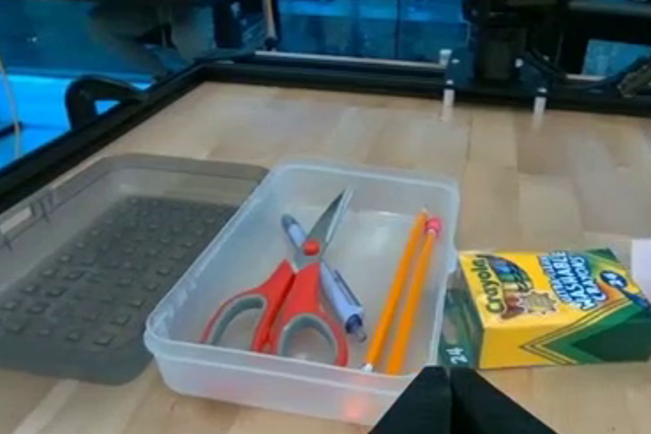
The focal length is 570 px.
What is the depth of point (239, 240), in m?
0.364
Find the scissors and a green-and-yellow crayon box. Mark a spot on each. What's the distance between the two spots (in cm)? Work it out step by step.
Scissors: pixel (286, 297), depth ≈ 32.3 cm
Green-and-yellow crayon box: pixel (544, 309), depth ≈ 30.1 cm
Offset in the image plane ≈ 14.0 cm
Depth offset = 32.3 - 30.1 = 2.2 cm
Distance = √(offset in the image plane² + depth offset²) = √(14.0² + 2.2²) = 14.2 cm
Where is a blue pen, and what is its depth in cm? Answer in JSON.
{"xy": [341, 297], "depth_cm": 31.8}
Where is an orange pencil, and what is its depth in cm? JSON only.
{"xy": [396, 360], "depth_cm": 28.9}
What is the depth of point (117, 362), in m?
0.281
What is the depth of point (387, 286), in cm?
35.8
